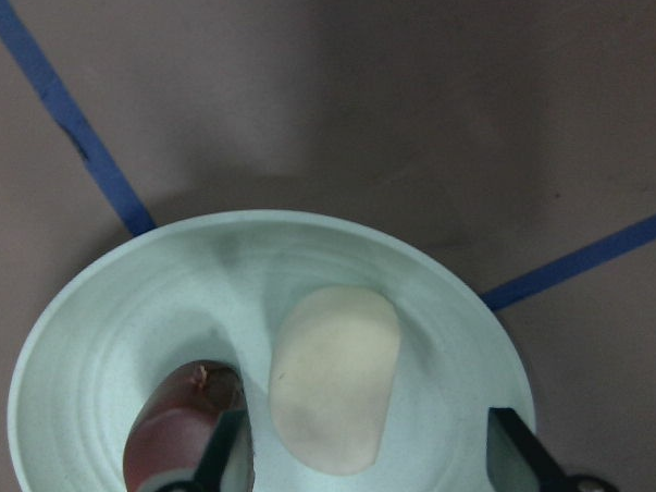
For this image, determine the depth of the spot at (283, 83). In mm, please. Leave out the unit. 171
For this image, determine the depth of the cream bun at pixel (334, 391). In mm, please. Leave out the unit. 165
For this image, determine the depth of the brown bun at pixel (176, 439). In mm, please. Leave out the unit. 171
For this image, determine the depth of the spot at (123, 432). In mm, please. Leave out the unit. 211
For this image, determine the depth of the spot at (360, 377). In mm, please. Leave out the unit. 165
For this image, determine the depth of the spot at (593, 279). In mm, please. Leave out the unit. 197
